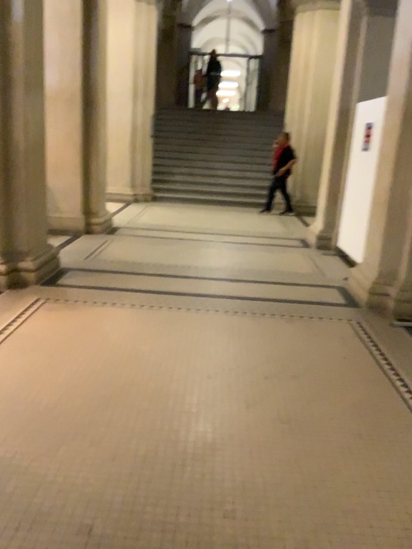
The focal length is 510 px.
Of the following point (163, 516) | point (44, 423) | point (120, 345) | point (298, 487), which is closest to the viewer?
point (163, 516)

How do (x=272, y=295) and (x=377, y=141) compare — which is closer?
(x=377, y=141)

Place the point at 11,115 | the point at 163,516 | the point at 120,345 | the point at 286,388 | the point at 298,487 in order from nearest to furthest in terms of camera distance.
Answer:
the point at 163,516
the point at 298,487
the point at 286,388
the point at 120,345
the point at 11,115

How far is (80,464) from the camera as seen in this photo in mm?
2254

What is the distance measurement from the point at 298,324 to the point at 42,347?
2.04 metres

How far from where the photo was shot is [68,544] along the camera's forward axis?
5.94 feet

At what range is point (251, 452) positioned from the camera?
2430 mm

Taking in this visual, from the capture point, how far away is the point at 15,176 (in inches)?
177

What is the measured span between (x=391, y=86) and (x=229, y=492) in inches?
142

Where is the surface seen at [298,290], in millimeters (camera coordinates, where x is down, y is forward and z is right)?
(160, 4993, 908)

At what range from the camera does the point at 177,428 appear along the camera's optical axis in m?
2.58

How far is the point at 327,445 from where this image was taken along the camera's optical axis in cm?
252

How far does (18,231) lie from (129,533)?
11.0 feet

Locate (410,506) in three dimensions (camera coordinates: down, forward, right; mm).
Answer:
(953, 2102, 838)

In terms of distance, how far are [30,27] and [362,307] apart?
384cm

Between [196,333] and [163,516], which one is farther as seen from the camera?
[196,333]

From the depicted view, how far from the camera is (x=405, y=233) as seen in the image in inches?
179

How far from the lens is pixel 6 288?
14.9 feet

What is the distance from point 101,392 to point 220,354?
93cm

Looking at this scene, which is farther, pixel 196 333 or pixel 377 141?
pixel 377 141

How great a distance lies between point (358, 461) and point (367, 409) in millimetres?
528

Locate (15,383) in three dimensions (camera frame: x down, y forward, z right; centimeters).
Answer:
(61, 290, -107)

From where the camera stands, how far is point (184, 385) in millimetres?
3020
